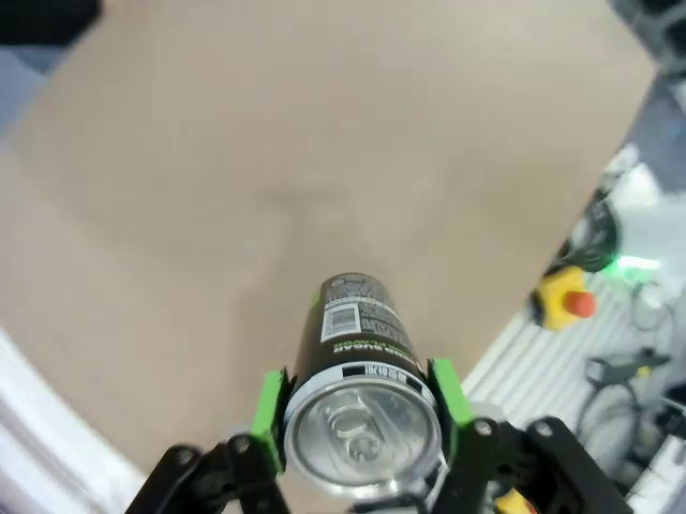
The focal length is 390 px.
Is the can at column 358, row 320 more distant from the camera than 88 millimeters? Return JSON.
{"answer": true}

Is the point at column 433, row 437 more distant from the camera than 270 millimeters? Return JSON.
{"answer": false}

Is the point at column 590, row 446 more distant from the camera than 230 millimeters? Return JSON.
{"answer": true}

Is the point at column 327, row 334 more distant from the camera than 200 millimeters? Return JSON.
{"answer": false}

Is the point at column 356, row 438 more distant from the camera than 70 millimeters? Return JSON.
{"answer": true}

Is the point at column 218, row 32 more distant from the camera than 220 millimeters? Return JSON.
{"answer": true}

